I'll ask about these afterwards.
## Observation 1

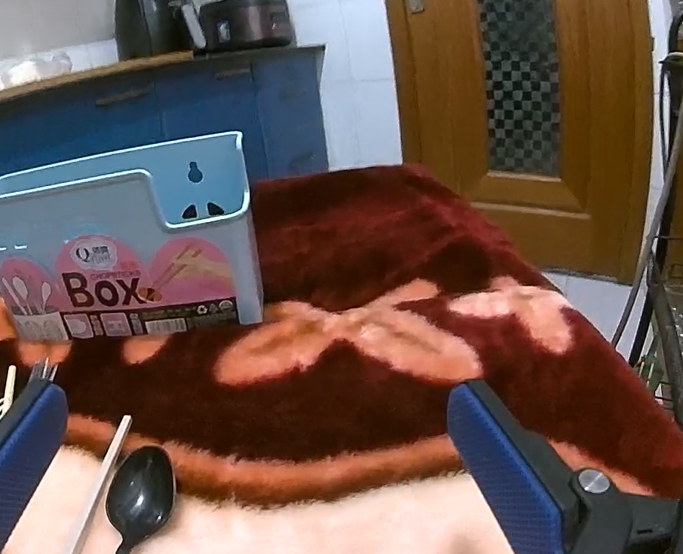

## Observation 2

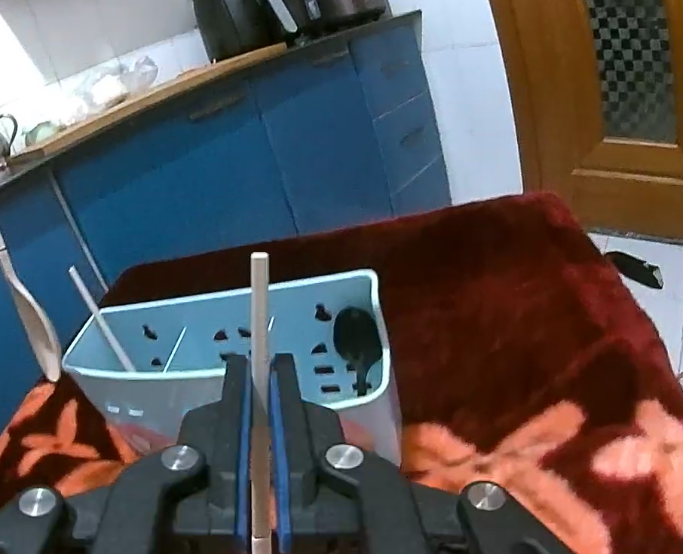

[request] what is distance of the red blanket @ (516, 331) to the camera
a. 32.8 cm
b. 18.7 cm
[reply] a
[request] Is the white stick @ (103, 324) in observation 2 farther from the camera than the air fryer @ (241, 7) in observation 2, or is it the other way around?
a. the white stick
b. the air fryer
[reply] b
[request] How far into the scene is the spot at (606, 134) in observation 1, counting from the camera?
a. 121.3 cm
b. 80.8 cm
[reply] a
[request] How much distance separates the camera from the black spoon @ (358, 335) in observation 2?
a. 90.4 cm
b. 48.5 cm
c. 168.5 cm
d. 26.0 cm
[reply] d
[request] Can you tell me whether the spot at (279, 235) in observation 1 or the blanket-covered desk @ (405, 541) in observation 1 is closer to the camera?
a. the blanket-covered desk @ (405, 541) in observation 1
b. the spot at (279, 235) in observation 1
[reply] a
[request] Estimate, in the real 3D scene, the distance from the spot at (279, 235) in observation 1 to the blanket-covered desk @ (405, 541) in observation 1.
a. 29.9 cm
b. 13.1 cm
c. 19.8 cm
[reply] a
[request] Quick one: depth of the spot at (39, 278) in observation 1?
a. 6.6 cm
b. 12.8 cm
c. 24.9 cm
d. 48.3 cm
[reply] c
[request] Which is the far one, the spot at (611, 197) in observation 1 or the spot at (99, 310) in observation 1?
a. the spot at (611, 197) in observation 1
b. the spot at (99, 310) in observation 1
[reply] a
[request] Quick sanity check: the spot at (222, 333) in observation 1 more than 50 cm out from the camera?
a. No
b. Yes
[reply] a
